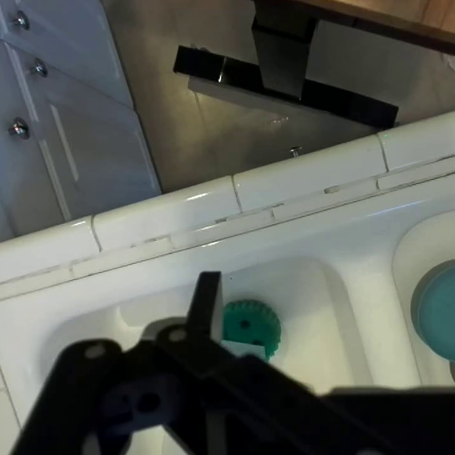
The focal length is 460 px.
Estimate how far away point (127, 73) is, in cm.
135.9
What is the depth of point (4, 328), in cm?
50.9
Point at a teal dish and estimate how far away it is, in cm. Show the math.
Position in the image: (450, 316)
Edges: (450, 260), (451, 361)
Size in the image = sqrt((451 - 450)^2 + (361 - 260)^2) = 101 px
Actual size: about 14.8 cm
Depth = focal length * actual size / size in the image = 460 * 14.8 / 101 = 67.4 cm
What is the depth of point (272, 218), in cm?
48.0
